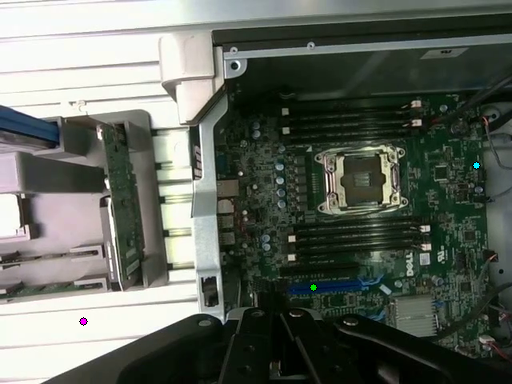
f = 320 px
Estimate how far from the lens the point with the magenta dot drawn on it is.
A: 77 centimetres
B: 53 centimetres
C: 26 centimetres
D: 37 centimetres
D
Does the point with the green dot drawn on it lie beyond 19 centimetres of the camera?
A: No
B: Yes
B
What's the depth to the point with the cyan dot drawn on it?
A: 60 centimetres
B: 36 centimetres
B
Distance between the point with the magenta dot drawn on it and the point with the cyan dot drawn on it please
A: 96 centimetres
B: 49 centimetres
B
